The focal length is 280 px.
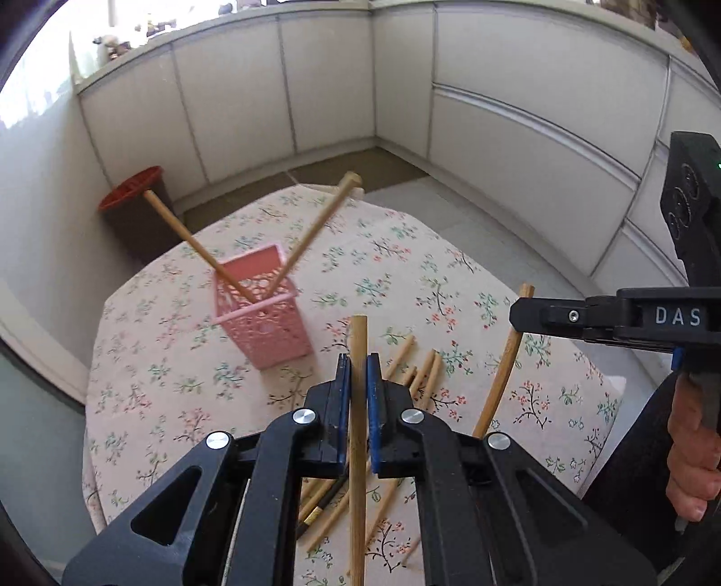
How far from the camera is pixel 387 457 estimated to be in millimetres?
65

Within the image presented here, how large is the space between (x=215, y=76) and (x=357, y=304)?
1006 mm

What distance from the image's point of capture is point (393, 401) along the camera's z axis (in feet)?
0.290

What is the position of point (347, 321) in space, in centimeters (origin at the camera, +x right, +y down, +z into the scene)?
(-1.6, 3.0, 31.5)

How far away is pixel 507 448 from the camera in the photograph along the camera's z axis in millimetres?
60

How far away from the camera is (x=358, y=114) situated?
42.37 inches

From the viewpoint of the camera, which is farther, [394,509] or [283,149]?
[283,149]

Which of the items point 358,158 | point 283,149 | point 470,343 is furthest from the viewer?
point 358,158

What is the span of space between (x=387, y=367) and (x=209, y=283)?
0.902 ft

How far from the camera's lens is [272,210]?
1.484 feet

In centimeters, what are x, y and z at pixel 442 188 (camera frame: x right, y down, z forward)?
(31.8, -41.3, 99.5)

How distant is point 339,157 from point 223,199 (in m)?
0.562

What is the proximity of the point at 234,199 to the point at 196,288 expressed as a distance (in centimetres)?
81.4

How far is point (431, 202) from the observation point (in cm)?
93.3

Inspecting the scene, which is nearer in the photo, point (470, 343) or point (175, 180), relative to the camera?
point (470, 343)

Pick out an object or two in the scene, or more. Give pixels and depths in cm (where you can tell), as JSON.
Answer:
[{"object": "red lid", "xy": [119, 199]}, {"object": "counter", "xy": [148, 373], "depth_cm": 27.1}, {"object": "gold band", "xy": [315, 511]}, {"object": "wooden chopstick", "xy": [358, 432], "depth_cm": 11.0}, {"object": "pink cutout holder", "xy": [263, 317], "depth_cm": 22.3}]

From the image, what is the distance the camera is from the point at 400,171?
1088 mm

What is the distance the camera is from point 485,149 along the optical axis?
2.338ft
